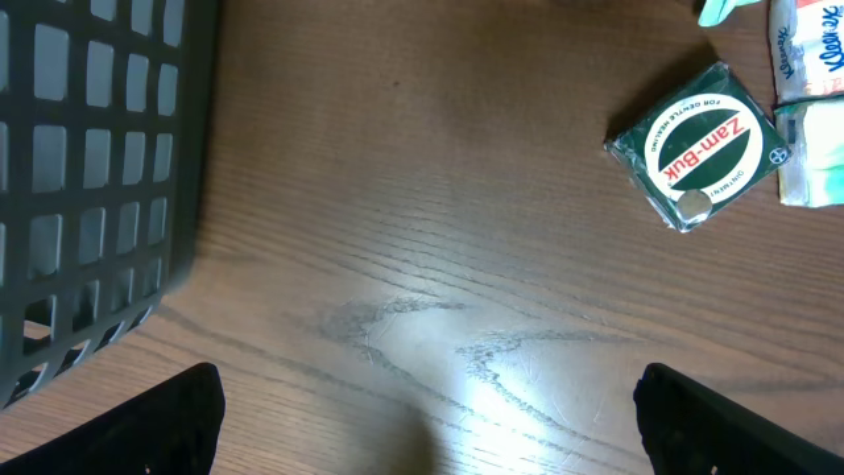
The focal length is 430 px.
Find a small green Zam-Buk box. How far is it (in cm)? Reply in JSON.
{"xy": [704, 147], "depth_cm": 21.5}
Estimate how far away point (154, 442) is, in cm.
7.4
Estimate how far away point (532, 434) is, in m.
0.284
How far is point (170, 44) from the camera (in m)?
0.221
